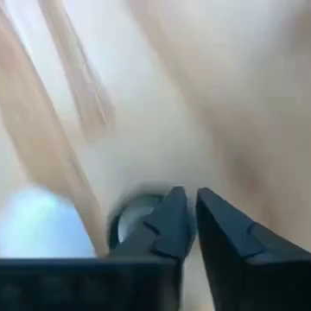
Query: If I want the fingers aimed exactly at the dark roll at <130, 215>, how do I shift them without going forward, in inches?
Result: left: 1.6in, down: 2.3in
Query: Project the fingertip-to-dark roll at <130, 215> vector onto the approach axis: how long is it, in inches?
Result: 3.2in
